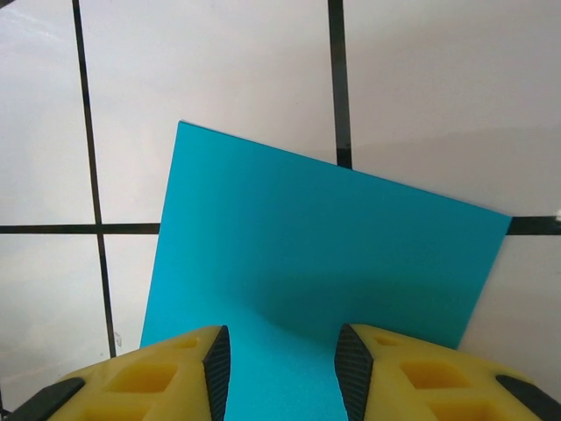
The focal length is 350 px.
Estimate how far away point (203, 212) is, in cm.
11.0
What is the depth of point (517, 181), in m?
0.07
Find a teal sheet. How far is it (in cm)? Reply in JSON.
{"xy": [283, 246], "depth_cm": 9.8}
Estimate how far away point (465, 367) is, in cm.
6.5
